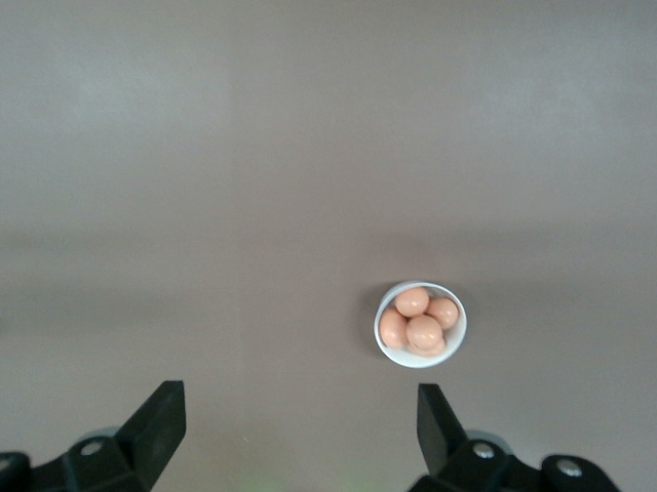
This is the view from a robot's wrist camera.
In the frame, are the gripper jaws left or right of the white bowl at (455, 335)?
Left.
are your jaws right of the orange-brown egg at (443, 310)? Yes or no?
No.
